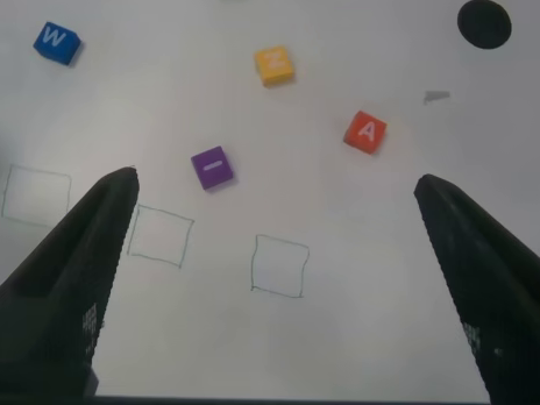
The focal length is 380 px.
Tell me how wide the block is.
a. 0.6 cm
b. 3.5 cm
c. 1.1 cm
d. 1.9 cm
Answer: b.
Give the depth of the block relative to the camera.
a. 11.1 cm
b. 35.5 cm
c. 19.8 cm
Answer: b.
